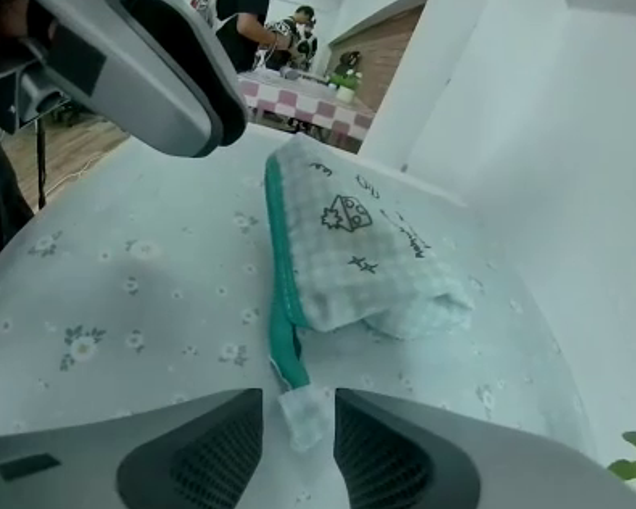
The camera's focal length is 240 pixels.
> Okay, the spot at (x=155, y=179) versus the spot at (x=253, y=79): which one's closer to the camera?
The spot at (x=155, y=179).
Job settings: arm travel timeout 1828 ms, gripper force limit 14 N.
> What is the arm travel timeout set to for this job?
The arm travel timeout is set to 1828 ms.
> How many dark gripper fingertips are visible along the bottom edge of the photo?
There are two dark gripper fingertips along the bottom edge.
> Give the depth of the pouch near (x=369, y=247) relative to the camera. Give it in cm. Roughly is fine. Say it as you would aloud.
Fifteen centimetres.
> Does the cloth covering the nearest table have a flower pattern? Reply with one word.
Yes
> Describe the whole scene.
A checked fabric item with green trim and dark printed drawings lies on a table covered with a pale floral cloth, with gripper fingertips close to it at the bottom. A grey and black device reaches in from the upper left. In the background, people stand near another table with a pink and white checked cloth.
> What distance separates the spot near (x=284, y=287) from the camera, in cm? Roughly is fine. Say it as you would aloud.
Fifteen centimetres.
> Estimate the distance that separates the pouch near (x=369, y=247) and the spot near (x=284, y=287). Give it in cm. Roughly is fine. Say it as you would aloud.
Six centimetres.
